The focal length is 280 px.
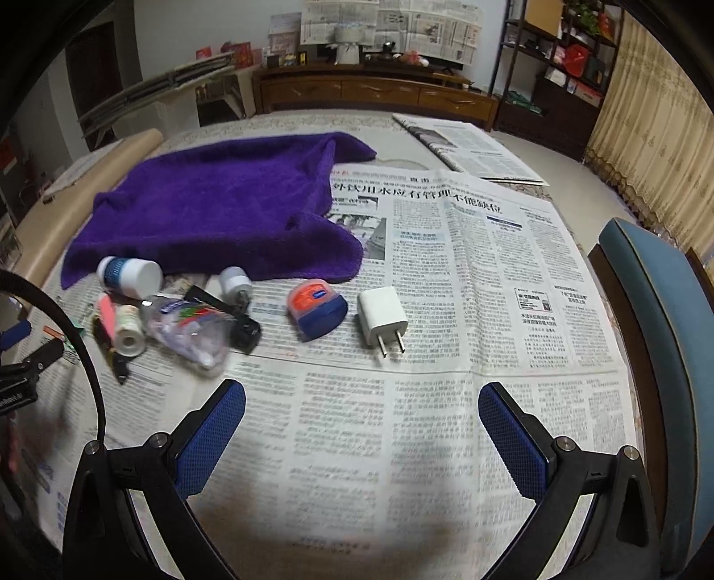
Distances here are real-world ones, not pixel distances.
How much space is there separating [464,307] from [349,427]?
0.12 meters

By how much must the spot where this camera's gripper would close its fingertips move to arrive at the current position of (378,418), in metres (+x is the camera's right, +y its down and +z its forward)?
(0.009, 0.033, 0.030)

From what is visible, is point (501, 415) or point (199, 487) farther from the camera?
point (501, 415)

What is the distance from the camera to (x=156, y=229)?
0.802 feet

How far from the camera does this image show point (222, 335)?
165mm

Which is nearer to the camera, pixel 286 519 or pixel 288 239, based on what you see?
pixel 286 519

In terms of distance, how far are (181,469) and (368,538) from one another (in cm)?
11.9

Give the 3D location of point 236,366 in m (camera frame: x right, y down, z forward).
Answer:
(-0.086, 0.042, 0.172)

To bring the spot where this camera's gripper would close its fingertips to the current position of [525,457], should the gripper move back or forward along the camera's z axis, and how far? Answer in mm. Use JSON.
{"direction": "back", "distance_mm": 65}

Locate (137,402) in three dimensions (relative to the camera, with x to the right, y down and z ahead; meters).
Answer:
(-0.169, 0.073, 0.145)

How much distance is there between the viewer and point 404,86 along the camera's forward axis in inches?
58.02

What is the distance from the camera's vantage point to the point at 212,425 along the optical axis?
0.08 meters

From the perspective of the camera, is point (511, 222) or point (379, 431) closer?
point (379, 431)

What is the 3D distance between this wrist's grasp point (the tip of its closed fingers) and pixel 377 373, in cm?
4.8

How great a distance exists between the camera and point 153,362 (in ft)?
0.54

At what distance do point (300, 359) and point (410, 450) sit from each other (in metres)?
0.09

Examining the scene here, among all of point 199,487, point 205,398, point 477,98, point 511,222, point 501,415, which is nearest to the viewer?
point 199,487

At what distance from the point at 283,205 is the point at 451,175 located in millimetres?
214

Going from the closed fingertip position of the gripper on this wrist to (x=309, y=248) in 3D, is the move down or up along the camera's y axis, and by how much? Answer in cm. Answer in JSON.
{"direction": "up", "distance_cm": 7.9}

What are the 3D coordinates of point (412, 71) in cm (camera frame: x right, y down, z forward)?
(34.4, -161.4, 137.3)

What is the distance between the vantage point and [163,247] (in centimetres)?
18.9

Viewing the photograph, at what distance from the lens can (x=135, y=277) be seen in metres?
0.17

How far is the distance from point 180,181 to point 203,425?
0.38 meters

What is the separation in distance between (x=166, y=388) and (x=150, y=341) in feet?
0.15

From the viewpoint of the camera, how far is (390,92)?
4.997ft

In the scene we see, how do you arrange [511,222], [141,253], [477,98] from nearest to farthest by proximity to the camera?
[141,253]
[511,222]
[477,98]

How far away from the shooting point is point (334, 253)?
214mm
